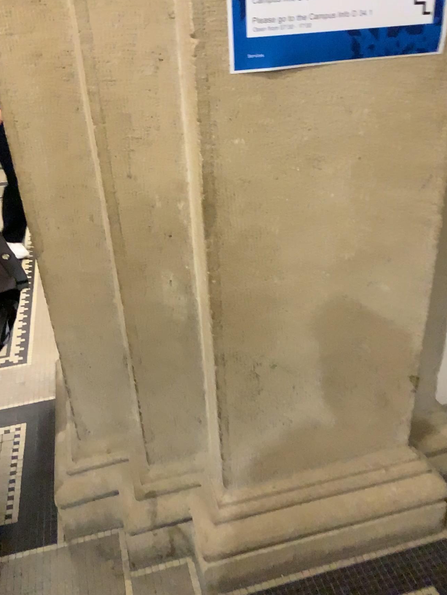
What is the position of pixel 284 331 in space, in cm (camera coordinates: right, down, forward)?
(14, 8, 126)

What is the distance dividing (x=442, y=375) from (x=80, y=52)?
4.82 ft

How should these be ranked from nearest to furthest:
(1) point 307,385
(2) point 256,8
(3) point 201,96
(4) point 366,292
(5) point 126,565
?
(2) point 256,8 < (3) point 201,96 < (4) point 366,292 < (1) point 307,385 < (5) point 126,565

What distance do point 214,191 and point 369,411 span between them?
759 mm

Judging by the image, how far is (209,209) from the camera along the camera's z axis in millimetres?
1092

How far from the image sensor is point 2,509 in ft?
5.84

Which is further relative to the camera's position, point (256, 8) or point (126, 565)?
point (126, 565)

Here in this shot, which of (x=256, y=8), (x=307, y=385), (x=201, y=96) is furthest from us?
(x=307, y=385)

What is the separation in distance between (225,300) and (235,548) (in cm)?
70

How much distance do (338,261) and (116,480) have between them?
37.0 inches

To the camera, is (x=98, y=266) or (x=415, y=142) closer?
(x=415, y=142)

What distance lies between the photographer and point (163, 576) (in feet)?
5.08

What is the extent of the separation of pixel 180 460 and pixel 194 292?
0.52m

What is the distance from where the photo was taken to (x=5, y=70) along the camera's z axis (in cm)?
114

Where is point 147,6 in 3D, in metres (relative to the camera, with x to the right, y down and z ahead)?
(-0.14, -0.54, 1.01)

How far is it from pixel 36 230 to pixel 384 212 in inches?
31.7

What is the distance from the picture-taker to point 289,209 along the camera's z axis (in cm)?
113

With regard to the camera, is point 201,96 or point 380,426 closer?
point 201,96

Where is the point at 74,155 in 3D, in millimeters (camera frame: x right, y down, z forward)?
(-339, -324, 1254)

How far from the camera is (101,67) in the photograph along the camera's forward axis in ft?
3.43

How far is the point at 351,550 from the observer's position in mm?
1564

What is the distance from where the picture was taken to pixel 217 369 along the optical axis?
126 centimetres

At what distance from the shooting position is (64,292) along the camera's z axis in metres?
1.38
